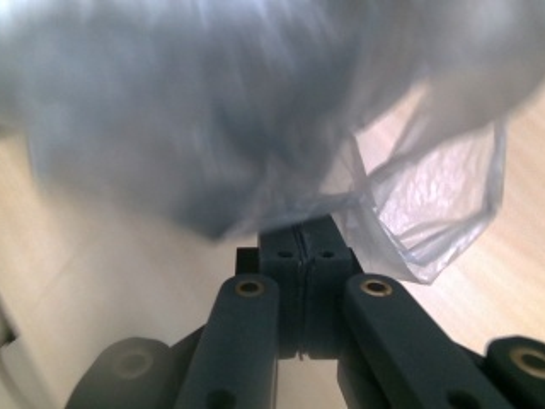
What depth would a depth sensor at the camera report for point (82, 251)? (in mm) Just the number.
316
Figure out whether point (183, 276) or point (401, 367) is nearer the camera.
point (401, 367)
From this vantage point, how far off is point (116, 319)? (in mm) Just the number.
302
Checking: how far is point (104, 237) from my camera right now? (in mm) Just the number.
316
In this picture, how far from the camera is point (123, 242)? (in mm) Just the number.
313
